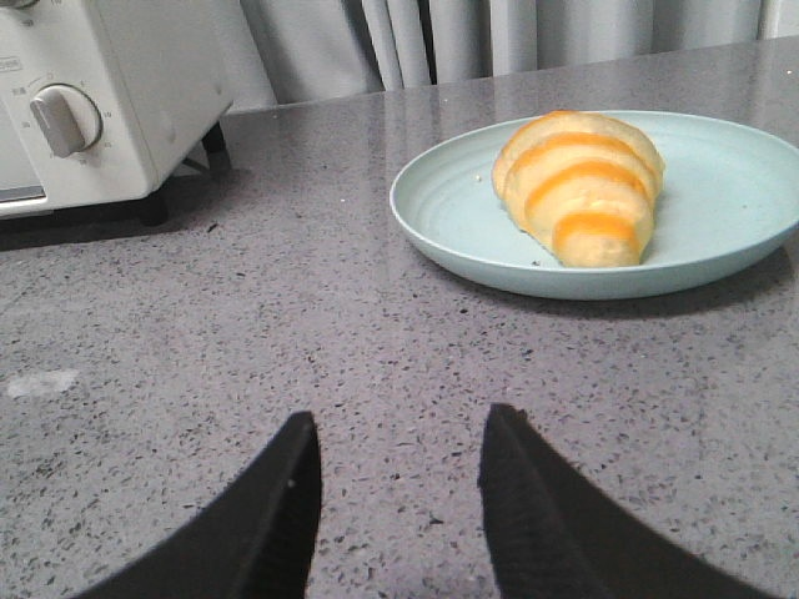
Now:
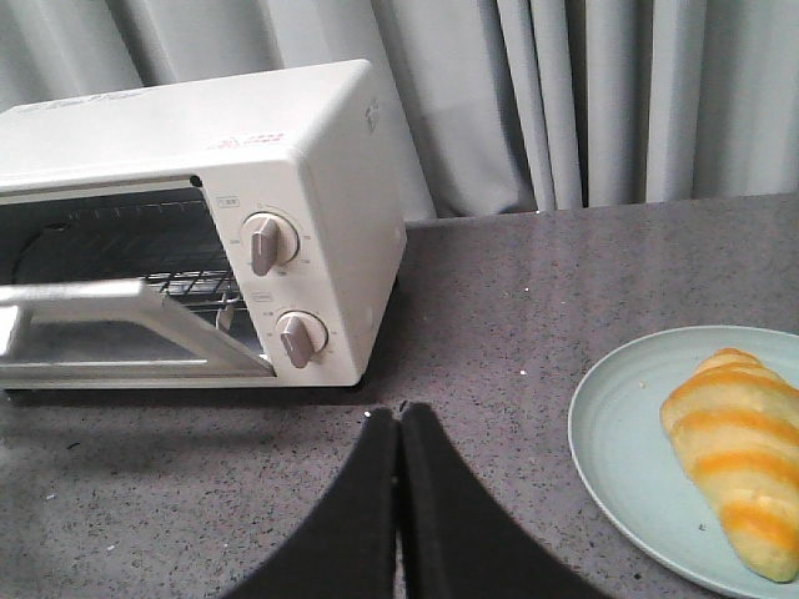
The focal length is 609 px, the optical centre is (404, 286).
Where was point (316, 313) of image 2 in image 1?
[81, 86]
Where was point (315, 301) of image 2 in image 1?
[77, 68]
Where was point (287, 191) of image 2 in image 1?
out of view
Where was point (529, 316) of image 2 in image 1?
[367, 154]
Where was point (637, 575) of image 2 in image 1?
[463, 310]
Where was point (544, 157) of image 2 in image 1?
[386, 28]
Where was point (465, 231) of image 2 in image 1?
[305, 109]
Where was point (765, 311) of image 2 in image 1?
hidden
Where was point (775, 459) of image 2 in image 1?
[606, 165]
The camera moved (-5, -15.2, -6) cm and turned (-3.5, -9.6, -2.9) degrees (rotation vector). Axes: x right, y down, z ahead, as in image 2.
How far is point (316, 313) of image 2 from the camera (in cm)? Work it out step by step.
Same point in image 1: (81, 86)
Lens distortion: small
Corrected for the turn = (81, 86) rotated by (3.5, 9.6, 2.9) degrees = (207, 46)
Parallax in y = 46 - 313 = -267 px
Pixels from centre = 46 - 286 = -240 px
Depth = (focal length * move down - pixels from centre * move ahead) / parallax = (609 * (-15.2) - (-240) * (-6)) / (-267) = (-9256.8 - 1440) / (-267) = -10696.8 / (-267) = 40.1 cm
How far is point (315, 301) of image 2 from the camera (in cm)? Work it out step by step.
Same point in image 1: (77, 68)
Lens distortion: small
Corrected for the turn = (77, 68) rotated by (3.5, 9.6, 2.9) degrees = (204, 29)
Parallax in y = 29 - 301 = -272 px
Pixels from centre = 29 - 286 = -257 px
Depth = (focal length * move down - pixels from centre * move ahead) / parallax = (609 * (-15.2) - (-257) * (-6)) / (-272) = (-9256.8 - 1542) / (-272) = -10798.8 / (-272) = 39.7 cm
